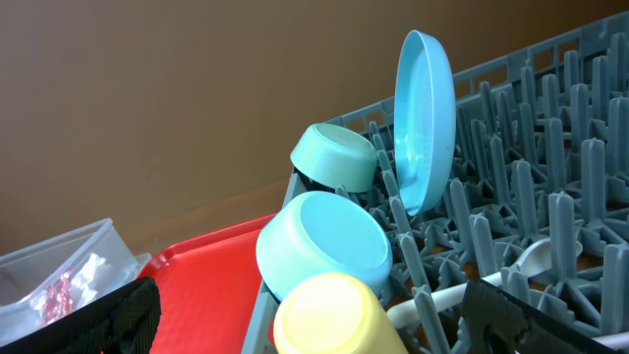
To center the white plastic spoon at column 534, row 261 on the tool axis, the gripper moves 171mm to the right and 90mm down.
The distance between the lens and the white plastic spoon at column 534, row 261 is 244mm.
